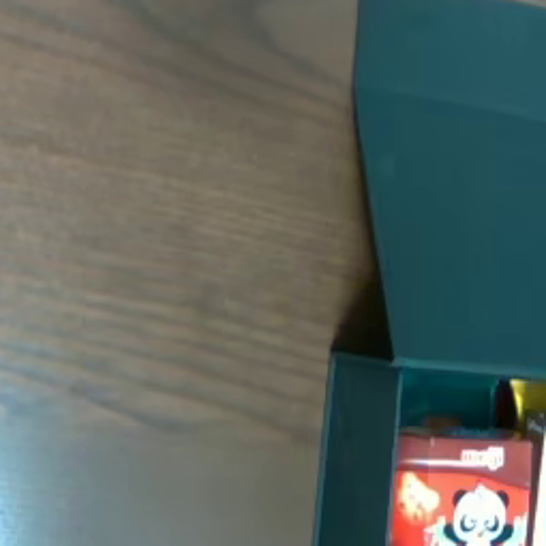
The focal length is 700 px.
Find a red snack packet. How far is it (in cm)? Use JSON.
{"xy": [463, 476], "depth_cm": 33.2}
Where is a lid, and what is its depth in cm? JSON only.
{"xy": [534, 294], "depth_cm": 38.1}
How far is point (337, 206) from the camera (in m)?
0.424
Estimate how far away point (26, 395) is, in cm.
37.2
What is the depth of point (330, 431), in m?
0.406
